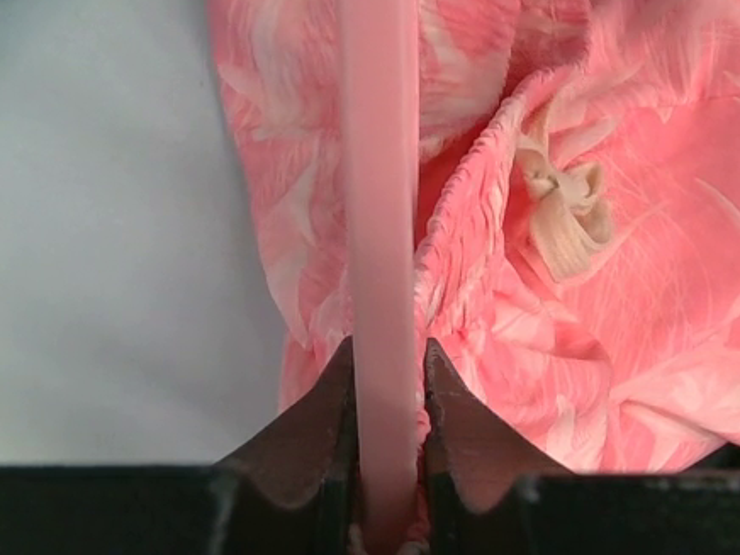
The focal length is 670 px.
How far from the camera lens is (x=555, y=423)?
0.719ft

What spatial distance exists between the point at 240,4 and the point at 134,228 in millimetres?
98

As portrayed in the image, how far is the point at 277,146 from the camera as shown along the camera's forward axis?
0.721 ft

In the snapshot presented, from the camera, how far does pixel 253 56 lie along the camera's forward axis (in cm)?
22.6

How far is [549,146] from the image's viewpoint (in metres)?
0.231

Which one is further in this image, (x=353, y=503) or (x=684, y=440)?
(x=684, y=440)

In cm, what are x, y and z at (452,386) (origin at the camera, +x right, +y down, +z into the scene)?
(1.4, 1.8, 11.0)

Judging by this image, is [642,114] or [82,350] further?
[82,350]

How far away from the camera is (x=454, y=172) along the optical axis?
0.201 meters

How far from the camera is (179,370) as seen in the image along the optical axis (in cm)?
27.4

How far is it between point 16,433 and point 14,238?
3.17 inches

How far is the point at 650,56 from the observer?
238 millimetres

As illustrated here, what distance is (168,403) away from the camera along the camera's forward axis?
10.84 inches

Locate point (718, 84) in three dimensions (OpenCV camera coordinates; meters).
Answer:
(0.129, -0.072, 0.235)

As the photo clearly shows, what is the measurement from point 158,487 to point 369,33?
55mm

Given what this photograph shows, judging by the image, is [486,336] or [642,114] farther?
[642,114]
